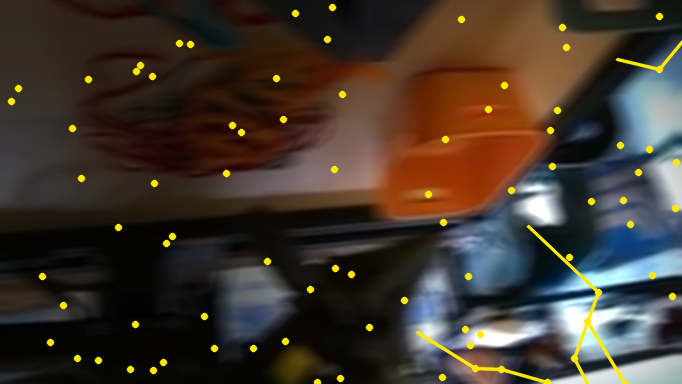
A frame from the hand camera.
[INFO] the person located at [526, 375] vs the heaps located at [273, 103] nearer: The heaps
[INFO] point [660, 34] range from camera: 17.5 inches
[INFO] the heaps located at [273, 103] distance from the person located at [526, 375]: 90.6 inches
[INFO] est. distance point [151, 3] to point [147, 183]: 9.7 inches
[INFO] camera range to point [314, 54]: 16.7 inches
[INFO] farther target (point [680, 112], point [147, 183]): Point [680, 112]
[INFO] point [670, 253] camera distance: 114.8 inches
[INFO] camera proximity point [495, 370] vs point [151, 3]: Point [151, 3]
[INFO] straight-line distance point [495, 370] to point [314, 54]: 81.8 inches
